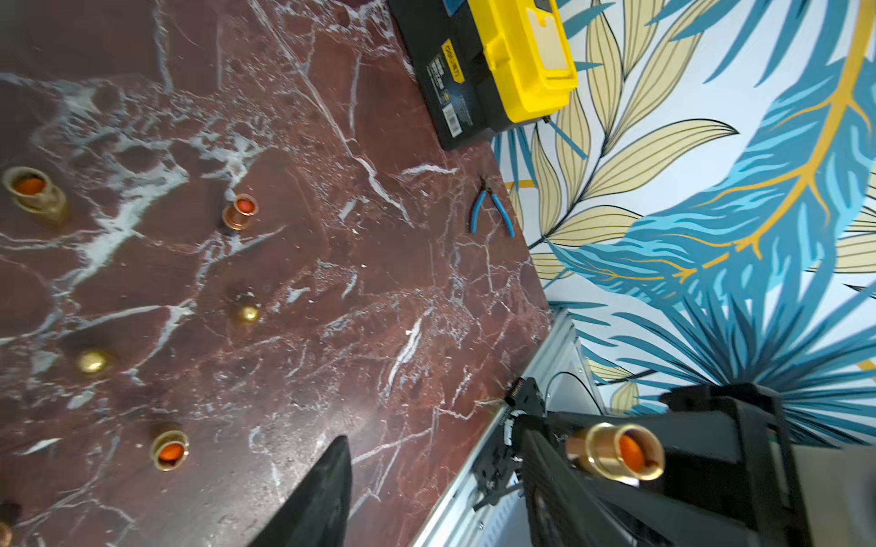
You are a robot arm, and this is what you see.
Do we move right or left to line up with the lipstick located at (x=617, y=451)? Right, as far as I can tell.
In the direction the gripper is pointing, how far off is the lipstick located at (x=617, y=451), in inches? 0.4 in along the approach axis.
